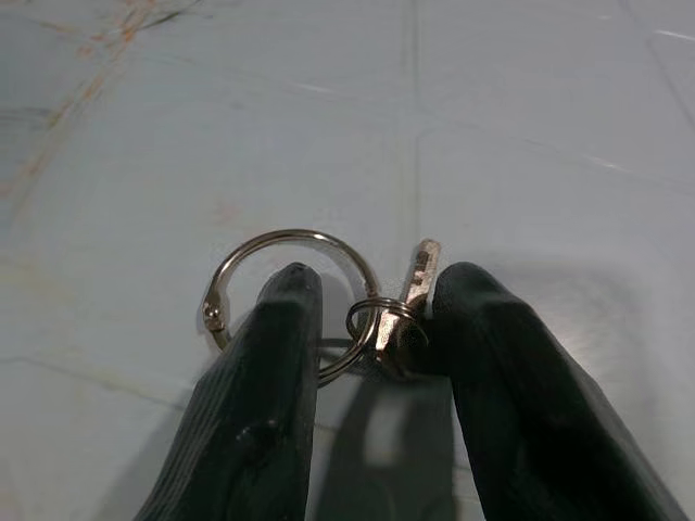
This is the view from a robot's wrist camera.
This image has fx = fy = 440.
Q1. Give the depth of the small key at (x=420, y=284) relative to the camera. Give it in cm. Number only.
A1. 11.6

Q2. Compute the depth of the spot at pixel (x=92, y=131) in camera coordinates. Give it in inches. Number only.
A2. 5.5

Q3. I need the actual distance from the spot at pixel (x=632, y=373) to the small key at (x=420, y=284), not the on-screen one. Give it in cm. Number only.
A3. 5.6

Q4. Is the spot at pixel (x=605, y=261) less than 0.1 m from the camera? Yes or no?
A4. no

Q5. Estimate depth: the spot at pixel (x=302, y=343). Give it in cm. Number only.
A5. 7.2

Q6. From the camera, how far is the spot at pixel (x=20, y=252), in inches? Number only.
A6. 4.5

